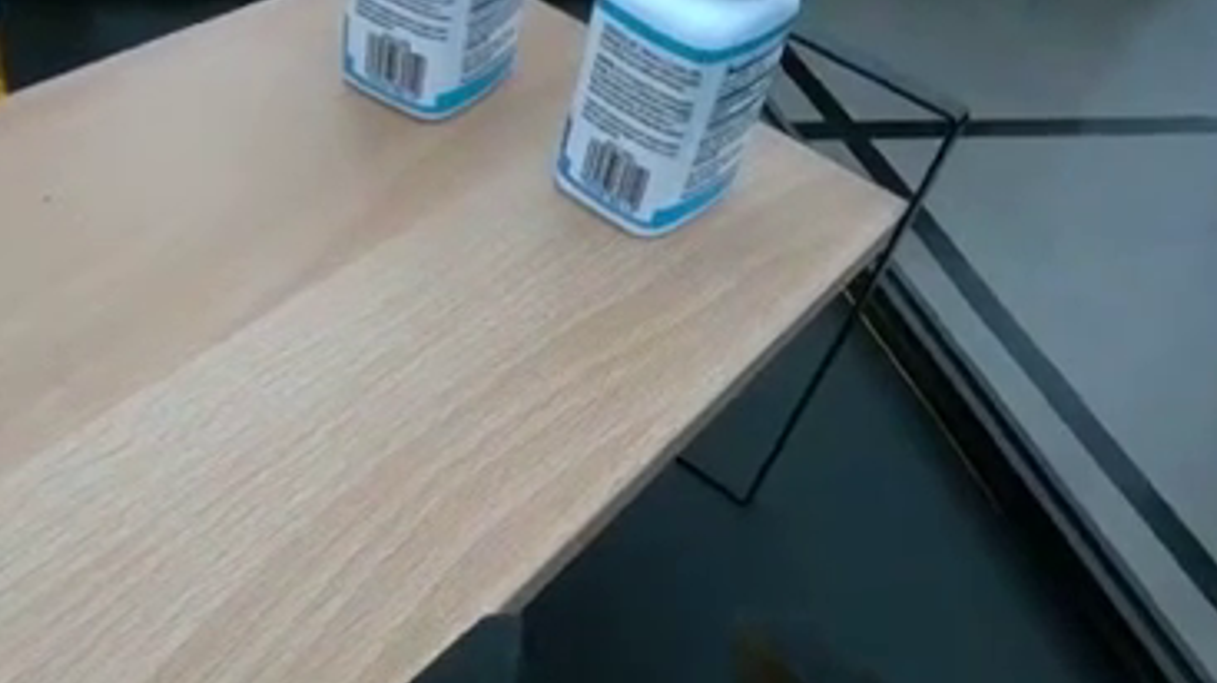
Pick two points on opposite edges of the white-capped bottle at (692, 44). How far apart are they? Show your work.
Real span ≈ 4.7 cm
Opposite edges: (596, 9), (770, 74)
Span in pixels = sqrt((770 - 596)^2 + (74 - 9)^2) = 186 px
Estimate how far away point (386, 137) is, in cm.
30.6
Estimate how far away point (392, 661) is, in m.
0.201
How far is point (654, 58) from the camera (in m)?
0.256
